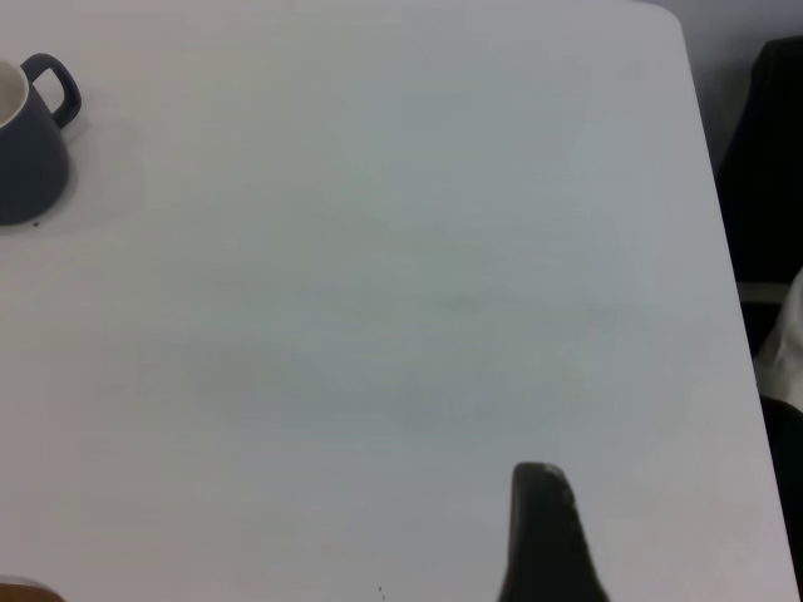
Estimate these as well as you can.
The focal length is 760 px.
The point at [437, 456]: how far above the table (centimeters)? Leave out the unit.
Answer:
0.0
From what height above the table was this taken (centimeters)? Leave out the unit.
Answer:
46.2
